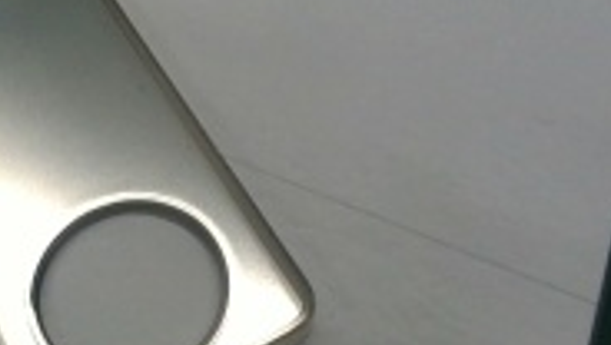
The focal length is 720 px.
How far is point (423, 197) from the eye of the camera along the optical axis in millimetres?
213

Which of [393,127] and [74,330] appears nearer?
[74,330]

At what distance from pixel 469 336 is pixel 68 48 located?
15.2cm

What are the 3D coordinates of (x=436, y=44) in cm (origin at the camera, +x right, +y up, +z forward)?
(4.0, 4.0, 24.1)

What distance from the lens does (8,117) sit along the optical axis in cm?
21.9

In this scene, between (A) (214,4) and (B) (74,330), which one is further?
(A) (214,4)

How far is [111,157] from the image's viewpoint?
214 millimetres

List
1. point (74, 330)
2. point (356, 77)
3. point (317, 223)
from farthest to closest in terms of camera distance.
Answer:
point (356, 77) → point (317, 223) → point (74, 330)

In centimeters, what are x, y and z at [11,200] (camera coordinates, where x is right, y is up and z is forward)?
(-8.8, -0.8, 20.4)

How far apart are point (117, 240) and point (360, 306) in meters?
0.07

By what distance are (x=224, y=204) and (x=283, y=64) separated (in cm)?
5.3

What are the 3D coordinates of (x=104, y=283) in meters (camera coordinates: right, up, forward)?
(-0.056, -0.031, 0.194)

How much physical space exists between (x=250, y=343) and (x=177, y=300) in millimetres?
23

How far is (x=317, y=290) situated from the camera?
0.20 m

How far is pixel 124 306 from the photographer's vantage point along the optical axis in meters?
0.19

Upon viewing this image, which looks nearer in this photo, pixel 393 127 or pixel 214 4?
pixel 393 127

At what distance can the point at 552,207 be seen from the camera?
21.4 cm

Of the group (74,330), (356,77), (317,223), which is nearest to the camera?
(74,330)

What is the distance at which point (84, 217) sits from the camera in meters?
0.20

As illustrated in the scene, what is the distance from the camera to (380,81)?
23.3cm

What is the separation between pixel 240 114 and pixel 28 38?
0.08 m

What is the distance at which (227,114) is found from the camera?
0.736ft

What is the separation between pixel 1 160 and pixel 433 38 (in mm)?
142
